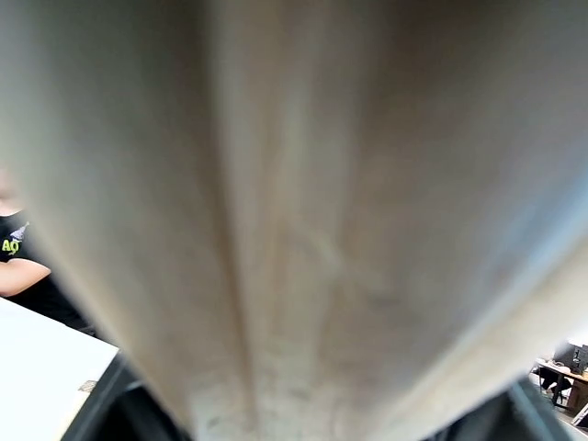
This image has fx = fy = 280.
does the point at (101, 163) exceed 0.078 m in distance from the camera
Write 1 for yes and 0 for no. 0
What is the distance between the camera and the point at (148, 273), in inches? Approximately 2 in
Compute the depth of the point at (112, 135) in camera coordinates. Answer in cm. Approximately 6 cm
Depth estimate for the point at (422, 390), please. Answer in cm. Approximately 5 cm
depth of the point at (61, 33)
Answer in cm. Approximately 6 cm
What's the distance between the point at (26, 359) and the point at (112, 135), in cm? Approximately 76 cm
